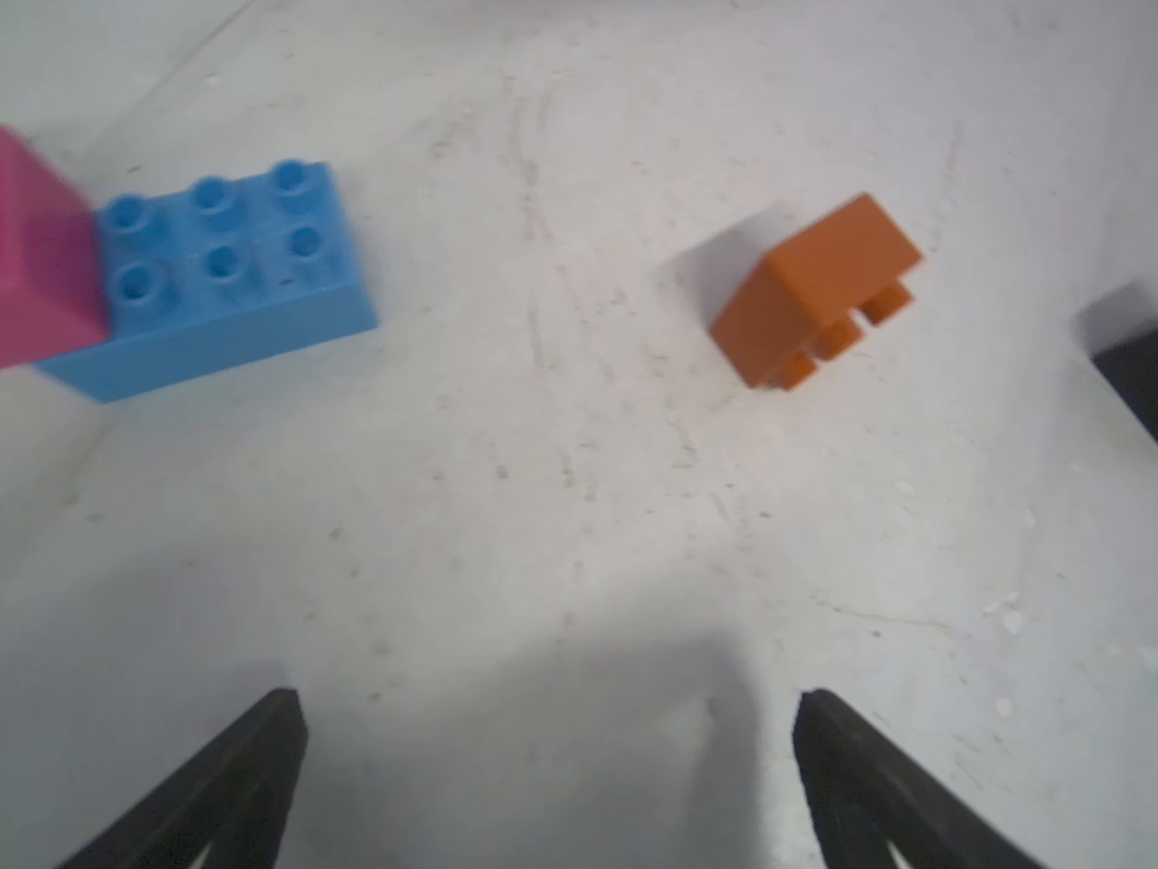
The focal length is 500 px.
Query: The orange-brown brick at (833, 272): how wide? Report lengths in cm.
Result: approx. 2.5cm
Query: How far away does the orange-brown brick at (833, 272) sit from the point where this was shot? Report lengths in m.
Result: approx. 0.105m
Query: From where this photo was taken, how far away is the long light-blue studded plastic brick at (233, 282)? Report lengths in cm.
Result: approx. 9.9cm
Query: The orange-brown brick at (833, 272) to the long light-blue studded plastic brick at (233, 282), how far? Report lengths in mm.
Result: approx. 122mm
